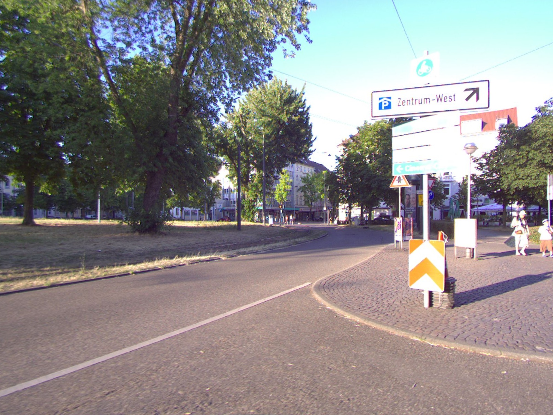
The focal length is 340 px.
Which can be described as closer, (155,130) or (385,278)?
(385,278)

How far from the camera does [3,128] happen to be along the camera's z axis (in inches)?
675

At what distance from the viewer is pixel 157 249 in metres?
13.9

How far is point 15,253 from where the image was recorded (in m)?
10.5

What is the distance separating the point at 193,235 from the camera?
1882 centimetres

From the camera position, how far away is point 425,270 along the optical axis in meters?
5.41

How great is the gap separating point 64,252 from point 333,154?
48.4m

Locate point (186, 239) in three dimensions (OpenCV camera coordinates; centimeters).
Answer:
(-461, 155, 1708)

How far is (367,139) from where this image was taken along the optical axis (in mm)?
42770

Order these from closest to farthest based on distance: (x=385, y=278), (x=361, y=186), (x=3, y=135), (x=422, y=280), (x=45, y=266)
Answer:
(x=422, y=280)
(x=385, y=278)
(x=45, y=266)
(x=3, y=135)
(x=361, y=186)

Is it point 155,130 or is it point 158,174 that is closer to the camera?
point 158,174

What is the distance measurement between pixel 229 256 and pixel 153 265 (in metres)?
3.16

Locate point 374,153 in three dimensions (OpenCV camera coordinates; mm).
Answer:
(12008, -6416, 42760)

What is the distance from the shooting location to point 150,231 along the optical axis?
18185mm

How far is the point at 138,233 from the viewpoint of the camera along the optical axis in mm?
17470

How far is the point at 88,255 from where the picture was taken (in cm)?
1157

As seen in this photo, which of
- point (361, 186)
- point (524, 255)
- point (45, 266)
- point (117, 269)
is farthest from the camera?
point (361, 186)

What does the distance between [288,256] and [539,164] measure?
2382 cm

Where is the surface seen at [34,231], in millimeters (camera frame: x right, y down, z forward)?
(-11877, 1142, 16110)

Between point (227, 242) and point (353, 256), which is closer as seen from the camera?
point (353, 256)

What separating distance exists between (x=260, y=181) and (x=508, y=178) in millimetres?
27640

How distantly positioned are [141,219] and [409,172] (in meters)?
15.2

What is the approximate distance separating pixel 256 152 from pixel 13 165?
2979 centimetres
